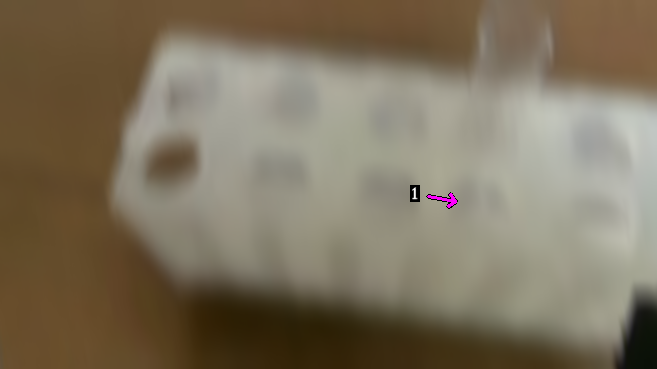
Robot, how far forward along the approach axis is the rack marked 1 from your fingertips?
Roughly 7.4 cm

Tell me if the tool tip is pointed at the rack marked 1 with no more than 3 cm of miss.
No

